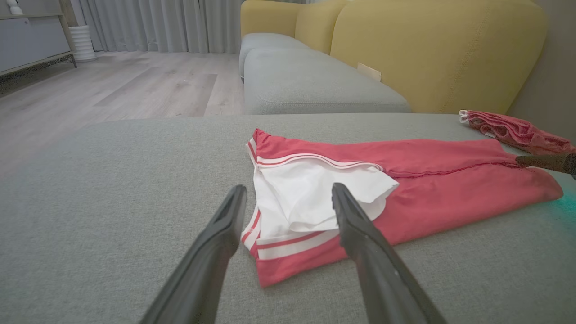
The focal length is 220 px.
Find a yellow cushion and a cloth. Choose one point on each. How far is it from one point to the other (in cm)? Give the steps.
Yellow cushion: at (318, 14), depth ≈ 172.4 cm
Cloth: at (506, 128), depth ≈ 39.5 cm
Difference across the image ≈ 118.8 cm
Depth difference = 172.4 − 39.5 = 132.9 cm
Straight-line distance = √(difference across the image² + depth difference²) = √(118.8² + 132.9²) = 178.3 cm
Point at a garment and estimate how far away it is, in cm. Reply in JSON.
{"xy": [465, 183], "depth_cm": 27.8}
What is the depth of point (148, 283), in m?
0.172
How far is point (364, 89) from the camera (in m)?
0.756
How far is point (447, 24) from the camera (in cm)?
65.1
